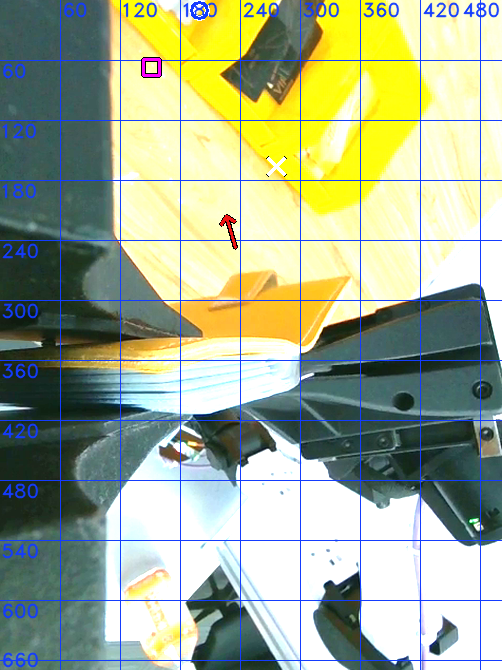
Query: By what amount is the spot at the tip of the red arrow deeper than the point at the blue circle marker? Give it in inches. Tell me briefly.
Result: Something like 4.9 inches.
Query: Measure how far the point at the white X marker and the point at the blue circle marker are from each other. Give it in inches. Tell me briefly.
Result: roughly 6.5 inches
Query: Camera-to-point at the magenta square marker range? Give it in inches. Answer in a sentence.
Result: It's about 18.6 inches away.
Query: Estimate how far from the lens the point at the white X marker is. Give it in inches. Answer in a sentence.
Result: It's about 22.0 inches away.
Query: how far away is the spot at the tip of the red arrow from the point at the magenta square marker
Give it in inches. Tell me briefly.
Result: Somewhere around 7.0 inches.
